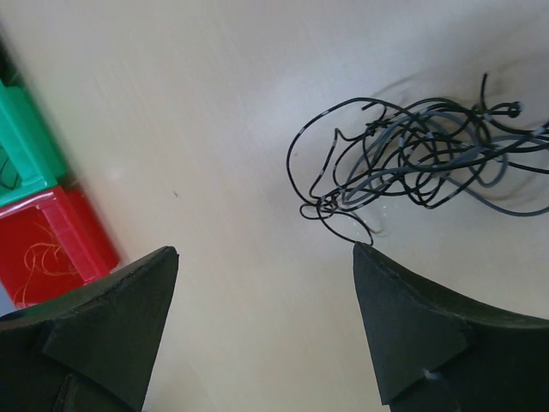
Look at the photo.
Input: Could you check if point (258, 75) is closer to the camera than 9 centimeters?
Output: no
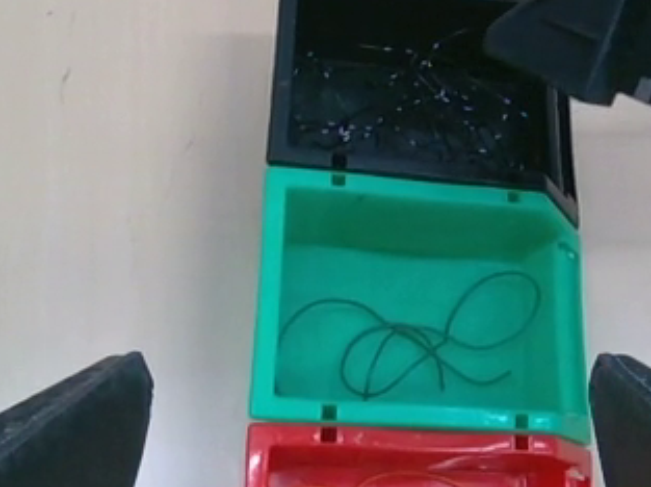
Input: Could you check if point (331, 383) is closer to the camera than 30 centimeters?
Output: no
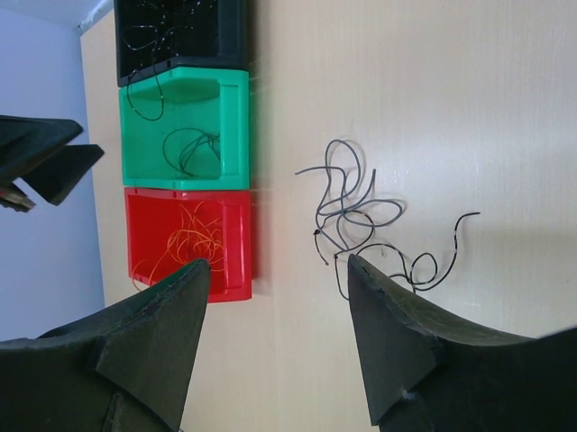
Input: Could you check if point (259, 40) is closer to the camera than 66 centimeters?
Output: yes
